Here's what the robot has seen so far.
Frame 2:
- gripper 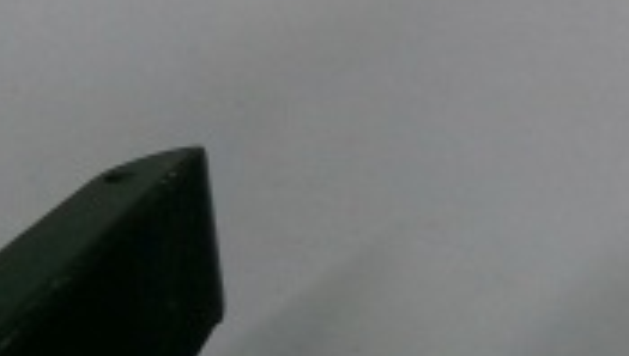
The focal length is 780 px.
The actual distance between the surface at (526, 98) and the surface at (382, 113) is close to 3 centimetres.
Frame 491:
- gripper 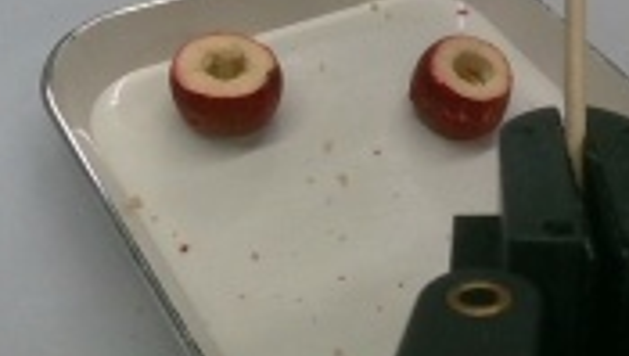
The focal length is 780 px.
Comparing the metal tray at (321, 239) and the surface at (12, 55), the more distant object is the surface at (12, 55).
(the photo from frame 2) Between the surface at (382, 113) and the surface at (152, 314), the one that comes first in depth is the surface at (152, 314).
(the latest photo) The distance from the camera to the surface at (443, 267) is 20 centimetres.
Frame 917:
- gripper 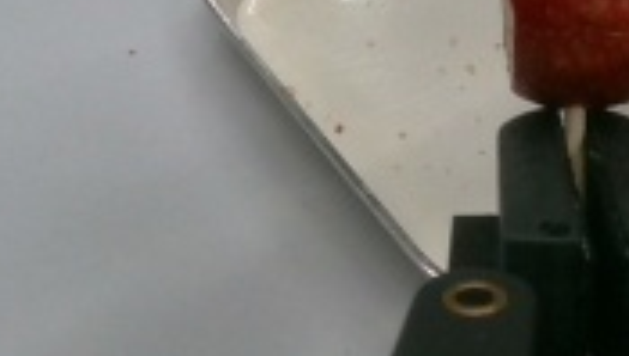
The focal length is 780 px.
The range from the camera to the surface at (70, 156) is 21 centimetres.
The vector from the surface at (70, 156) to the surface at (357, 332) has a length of 8 centimetres.
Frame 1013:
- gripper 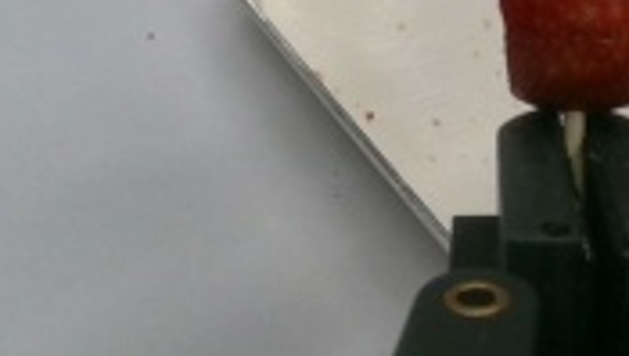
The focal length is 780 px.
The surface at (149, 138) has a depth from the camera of 20 centimetres.
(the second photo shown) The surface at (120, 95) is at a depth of 23 centimetres.
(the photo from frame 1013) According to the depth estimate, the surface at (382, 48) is 21 centimetres from the camera.
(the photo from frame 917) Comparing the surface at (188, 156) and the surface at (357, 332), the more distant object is the surface at (188, 156).
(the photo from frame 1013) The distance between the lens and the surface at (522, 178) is 8 centimetres.
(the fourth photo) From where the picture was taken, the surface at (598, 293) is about 8 centimetres away.
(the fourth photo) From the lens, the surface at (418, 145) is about 19 centimetres away.
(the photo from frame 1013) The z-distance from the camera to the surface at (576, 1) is 8 centimetres.
